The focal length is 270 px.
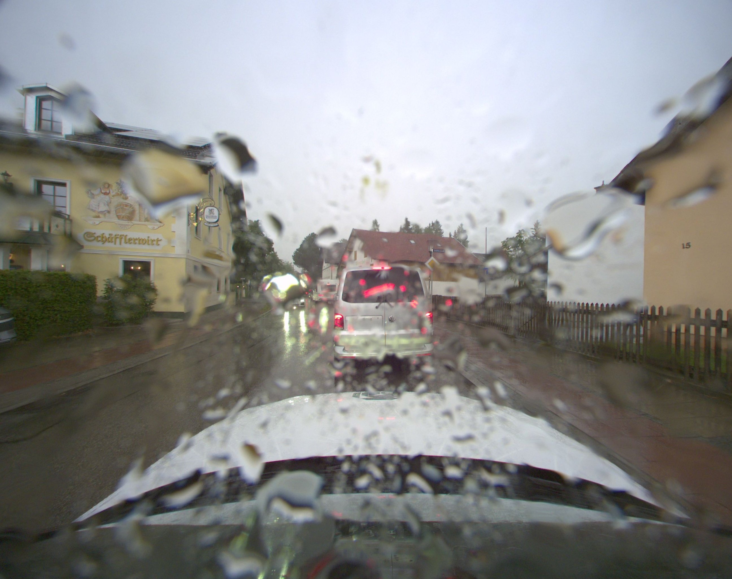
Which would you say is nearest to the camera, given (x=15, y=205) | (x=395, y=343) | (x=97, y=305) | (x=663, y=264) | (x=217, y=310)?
(x=395, y=343)

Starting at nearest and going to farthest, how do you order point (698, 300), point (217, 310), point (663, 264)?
point (698, 300) → point (663, 264) → point (217, 310)

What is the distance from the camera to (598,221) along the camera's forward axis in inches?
669

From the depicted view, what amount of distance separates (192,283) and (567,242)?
22.6 m

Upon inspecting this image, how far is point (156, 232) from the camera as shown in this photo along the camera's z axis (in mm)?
11847

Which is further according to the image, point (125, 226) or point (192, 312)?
point (192, 312)

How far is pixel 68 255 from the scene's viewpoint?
35.9ft

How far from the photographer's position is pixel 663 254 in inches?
256

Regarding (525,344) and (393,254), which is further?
(393,254)

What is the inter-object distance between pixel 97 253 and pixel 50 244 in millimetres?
1293

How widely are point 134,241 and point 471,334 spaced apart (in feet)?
45.7

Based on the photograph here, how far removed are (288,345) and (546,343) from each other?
6.59m

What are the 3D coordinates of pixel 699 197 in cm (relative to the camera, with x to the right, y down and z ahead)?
(710, -192, 593)

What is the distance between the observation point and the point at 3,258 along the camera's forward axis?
9449mm

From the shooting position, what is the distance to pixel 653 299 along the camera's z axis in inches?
263

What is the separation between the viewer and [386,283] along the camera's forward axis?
15.9 feet

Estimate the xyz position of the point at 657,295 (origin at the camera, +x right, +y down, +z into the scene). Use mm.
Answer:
(6889, 182, 6601)

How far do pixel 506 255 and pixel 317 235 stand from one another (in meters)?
62.3

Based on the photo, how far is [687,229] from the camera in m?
6.10

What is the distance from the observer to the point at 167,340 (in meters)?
12.0

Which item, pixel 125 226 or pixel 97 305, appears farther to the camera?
pixel 125 226

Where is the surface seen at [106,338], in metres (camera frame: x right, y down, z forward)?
(-9.25, 1.74, 9.59)

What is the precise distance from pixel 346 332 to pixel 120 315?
9894mm
